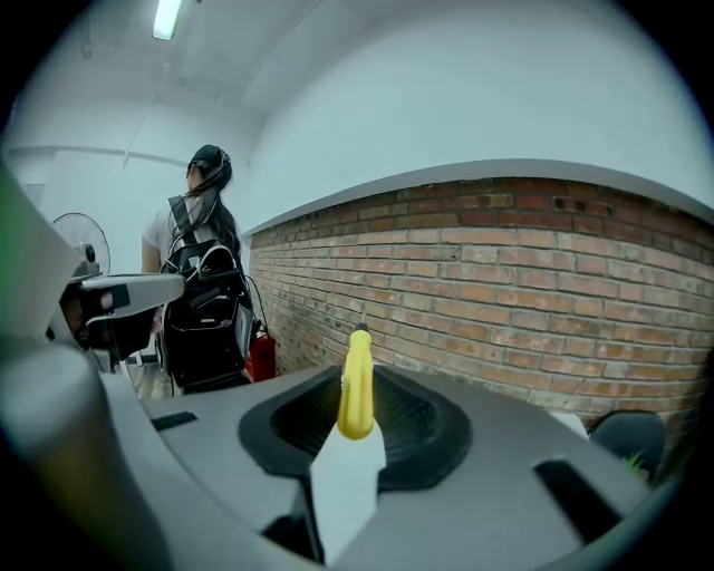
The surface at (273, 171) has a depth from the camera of 105 cm.
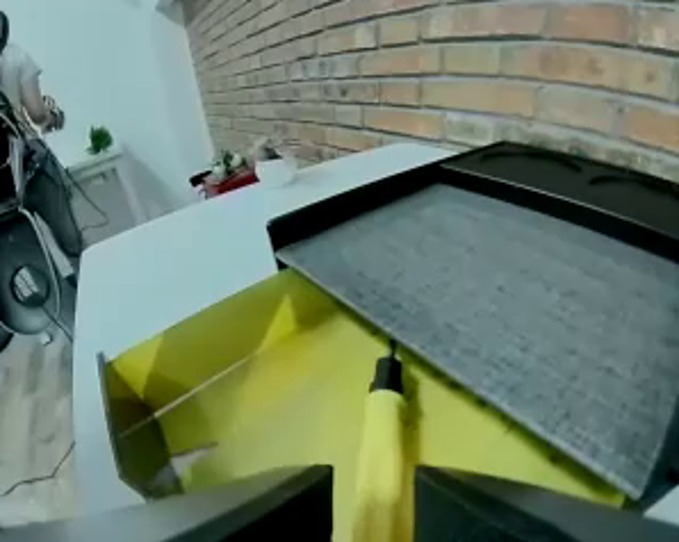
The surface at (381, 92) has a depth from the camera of 68 cm.
